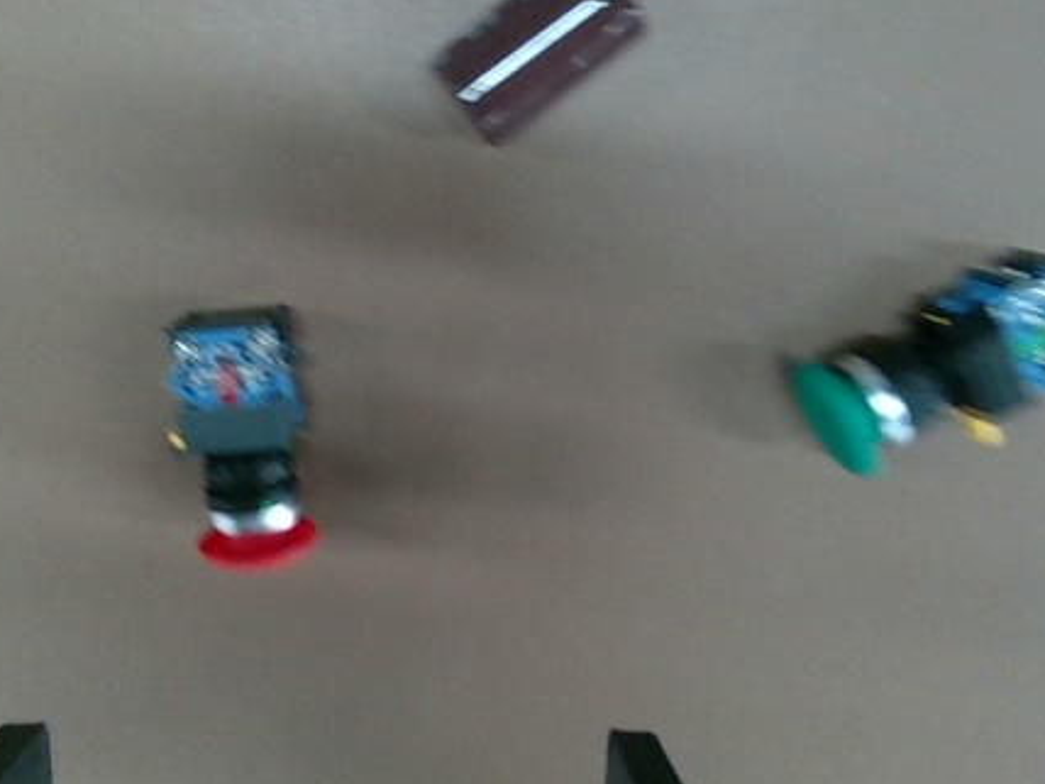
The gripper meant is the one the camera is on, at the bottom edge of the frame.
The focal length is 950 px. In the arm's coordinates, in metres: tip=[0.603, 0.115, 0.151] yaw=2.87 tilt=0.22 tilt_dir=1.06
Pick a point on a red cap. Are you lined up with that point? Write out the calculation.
Red cap: pixel (233, 550)
Going straight down, the gripper lands at: (385, 435)
Error right in the picture ≈ -0.046 m
Error up in the picture ≈ -0.027 m
Picture right, in the arm's axes = (cos(yaw), sin(yaw)) = (cos(2.87), sin(2.87)) = (-0.963, 0.268)
Picture up, in the arm's axes = (-sin(yaw), cos(yaw)) = (-0.268, -0.963)
Move = error right * picture right + error up * picture up = -0.046 * (-0.963, 0.268) + (-0.027) * (-0.268, -0.963) = (0.052, 0.014) m
Goal = tip + move = (0.603, 0.115) + (0.052, 0.014) = (0.655, 0.129) m
Length of the move = sqrt(0.052^2 + 0.014^2) = 0.054 m
Lined up (within 0.02 m)? 0.054 >= 0.02, so no
